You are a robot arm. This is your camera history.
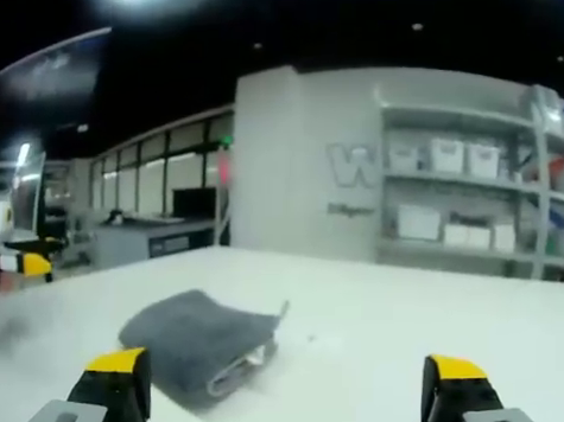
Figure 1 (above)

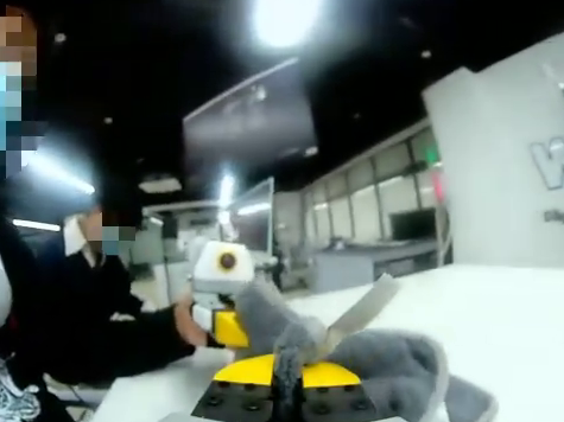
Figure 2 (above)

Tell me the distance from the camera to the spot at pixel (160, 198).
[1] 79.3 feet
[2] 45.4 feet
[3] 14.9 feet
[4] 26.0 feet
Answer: 3
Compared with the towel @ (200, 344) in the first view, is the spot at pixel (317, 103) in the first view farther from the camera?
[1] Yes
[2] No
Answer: 1
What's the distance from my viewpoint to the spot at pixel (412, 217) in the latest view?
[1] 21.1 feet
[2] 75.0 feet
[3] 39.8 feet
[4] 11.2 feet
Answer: 4
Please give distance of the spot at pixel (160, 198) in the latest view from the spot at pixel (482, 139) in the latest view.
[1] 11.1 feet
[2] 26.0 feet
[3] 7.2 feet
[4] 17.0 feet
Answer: 4
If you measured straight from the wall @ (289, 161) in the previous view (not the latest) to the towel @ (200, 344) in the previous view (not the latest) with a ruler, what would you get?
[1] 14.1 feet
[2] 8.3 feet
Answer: 2
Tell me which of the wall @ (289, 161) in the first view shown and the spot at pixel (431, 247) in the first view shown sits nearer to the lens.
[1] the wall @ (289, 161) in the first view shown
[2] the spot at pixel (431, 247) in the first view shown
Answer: 2
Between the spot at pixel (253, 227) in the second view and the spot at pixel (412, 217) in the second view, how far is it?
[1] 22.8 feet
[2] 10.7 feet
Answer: 2
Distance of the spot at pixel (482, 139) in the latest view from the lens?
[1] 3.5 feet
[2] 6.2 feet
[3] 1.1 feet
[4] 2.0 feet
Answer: 2
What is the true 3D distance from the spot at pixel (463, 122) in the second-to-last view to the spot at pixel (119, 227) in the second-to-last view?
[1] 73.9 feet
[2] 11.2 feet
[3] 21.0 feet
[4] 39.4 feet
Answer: 2
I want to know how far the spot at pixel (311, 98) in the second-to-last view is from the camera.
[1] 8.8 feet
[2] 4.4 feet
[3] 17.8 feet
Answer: 1
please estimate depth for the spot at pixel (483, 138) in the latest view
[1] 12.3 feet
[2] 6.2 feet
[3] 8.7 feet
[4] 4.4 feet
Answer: 2
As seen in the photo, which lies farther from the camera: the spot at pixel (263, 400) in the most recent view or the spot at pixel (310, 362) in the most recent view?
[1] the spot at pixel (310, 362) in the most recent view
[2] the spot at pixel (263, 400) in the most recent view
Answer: 1
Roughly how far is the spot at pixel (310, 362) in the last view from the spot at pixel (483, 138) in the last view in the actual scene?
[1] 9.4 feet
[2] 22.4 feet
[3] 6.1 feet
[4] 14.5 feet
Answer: 1
